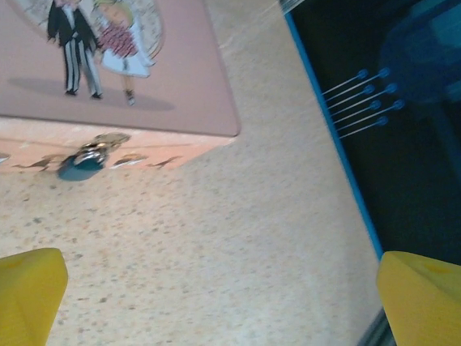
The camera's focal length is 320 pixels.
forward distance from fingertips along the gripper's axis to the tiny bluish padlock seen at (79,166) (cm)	11.2
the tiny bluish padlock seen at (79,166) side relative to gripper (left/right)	left
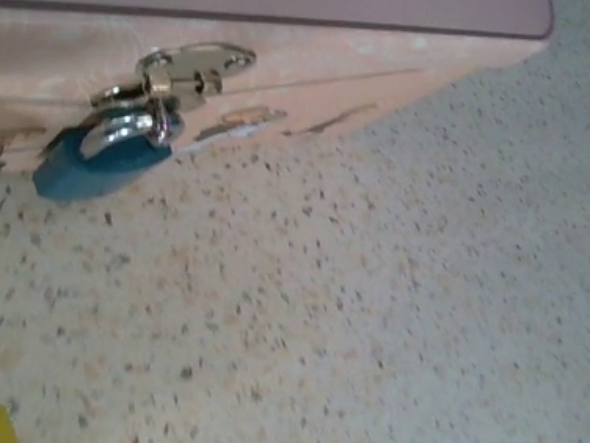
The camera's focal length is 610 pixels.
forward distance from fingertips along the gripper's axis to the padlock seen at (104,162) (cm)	5.2
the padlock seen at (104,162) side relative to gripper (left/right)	left
